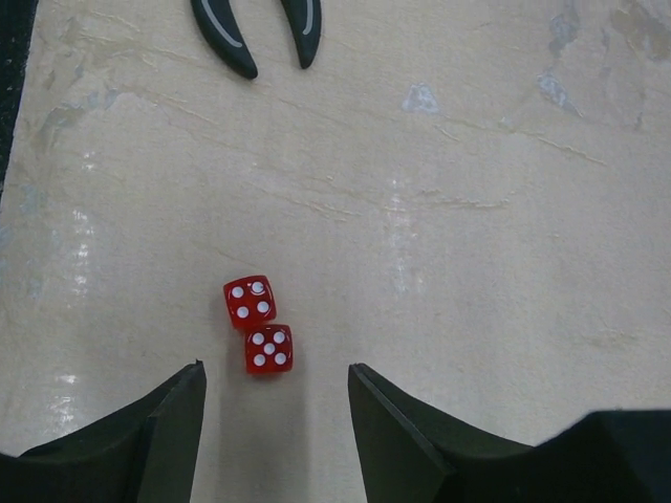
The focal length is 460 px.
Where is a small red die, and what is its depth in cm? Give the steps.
Location: (249, 292)
Opposite edges: (244, 277), (255, 325)
Size in the image = √((255 - 244)² + (325 - 277)²) = 49 px
True size ≈ 1.8 cm
Depth = focal length × true size / size in the image = 460 × 1.8 / 49 = 16.9 cm
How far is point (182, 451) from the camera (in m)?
0.103
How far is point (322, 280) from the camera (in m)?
0.191
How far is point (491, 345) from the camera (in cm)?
19.2
